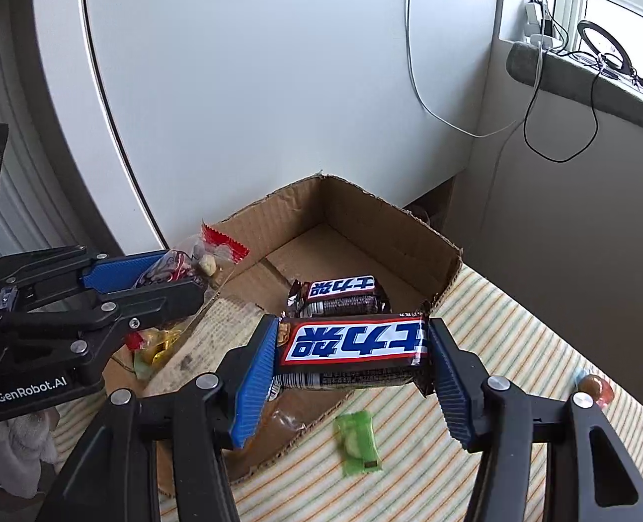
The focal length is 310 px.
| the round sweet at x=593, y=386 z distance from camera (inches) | 6.4 |
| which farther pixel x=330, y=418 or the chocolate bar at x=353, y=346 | pixel x=330, y=418 |
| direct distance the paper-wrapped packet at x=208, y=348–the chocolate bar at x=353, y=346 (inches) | 5.1 |
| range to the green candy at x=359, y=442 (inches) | 7.1 |
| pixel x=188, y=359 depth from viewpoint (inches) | 7.5 |
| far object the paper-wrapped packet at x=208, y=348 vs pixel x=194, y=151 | pixel x=194, y=151 |
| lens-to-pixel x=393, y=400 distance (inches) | 8.0 |
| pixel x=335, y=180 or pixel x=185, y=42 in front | pixel x=185, y=42 |
